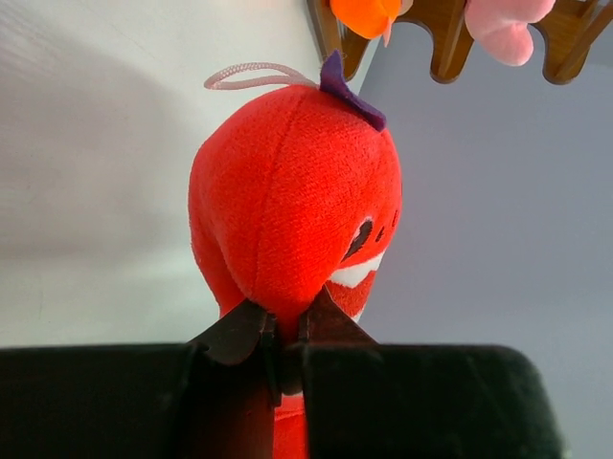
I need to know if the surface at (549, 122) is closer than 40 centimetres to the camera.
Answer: no
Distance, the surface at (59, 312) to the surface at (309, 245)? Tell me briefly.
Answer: roughly 22.8 centimetres
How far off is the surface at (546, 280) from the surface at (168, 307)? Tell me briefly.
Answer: Around 67.2 centimetres.
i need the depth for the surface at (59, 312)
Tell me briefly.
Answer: That's 24.9 centimetres.
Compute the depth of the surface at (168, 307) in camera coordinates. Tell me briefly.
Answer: Roughly 37.7 centimetres.
